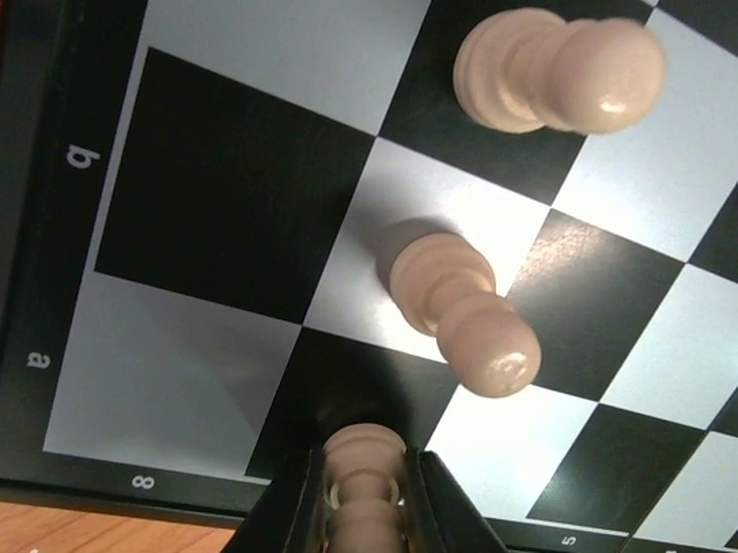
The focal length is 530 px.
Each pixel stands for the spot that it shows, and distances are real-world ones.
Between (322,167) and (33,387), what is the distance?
5.5 cm

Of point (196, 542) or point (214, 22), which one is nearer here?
point (214, 22)

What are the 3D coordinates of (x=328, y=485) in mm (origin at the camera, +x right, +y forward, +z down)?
(-7, 89, 36)

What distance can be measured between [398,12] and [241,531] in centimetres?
6.9

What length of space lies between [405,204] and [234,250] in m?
0.026

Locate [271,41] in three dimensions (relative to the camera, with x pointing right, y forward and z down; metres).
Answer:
(-0.013, 0.069, -0.030)

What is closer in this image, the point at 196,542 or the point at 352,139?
the point at 352,139

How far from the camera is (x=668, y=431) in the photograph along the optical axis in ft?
0.374

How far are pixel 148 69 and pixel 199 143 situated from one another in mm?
11

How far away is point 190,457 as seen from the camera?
3.53 inches

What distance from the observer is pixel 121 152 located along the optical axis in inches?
2.73

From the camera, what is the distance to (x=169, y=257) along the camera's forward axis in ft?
0.249

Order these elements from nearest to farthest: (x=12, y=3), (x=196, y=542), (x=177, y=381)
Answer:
1. (x=12, y=3)
2. (x=177, y=381)
3. (x=196, y=542)

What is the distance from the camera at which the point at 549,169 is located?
0.084m

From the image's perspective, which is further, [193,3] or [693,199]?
[693,199]

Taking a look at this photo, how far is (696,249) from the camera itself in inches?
3.80

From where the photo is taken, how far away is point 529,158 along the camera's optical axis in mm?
83

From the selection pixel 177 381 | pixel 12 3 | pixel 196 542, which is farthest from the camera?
pixel 196 542

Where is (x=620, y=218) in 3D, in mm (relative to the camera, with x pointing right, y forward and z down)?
(42, 90, -10)

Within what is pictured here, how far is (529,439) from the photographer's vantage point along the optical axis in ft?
0.347

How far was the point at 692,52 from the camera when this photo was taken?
0.269 feet

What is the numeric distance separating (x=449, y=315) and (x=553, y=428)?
5.2 cm

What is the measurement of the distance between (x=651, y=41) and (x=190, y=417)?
0.081 meters
